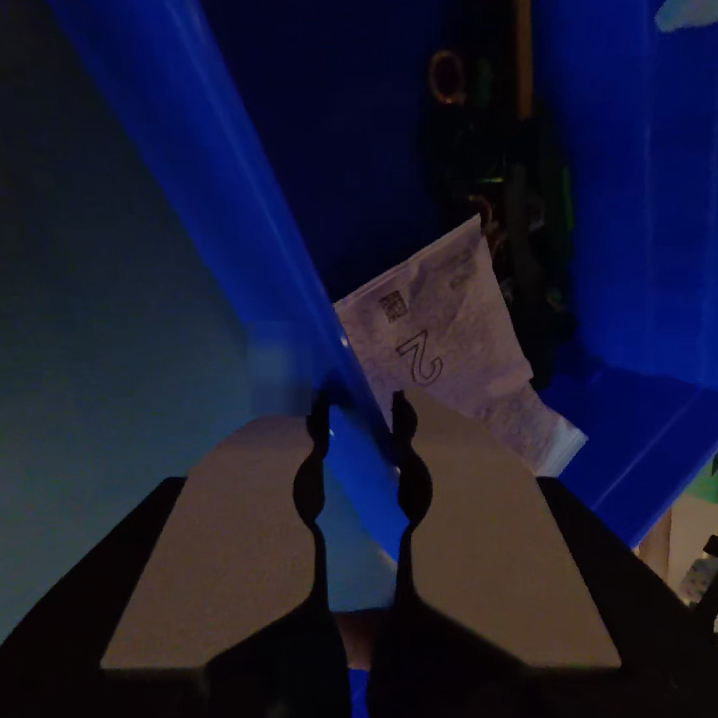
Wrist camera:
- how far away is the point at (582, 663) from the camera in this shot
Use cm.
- 5.8 centimetres.
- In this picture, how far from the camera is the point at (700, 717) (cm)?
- 5.1 centimetres.
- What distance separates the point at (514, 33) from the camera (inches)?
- 9.0 inches.
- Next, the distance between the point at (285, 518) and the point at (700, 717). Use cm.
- 6.2 centimetres.
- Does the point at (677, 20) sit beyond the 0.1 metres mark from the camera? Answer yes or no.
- Yes.
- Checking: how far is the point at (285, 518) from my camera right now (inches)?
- 3.2 inches.
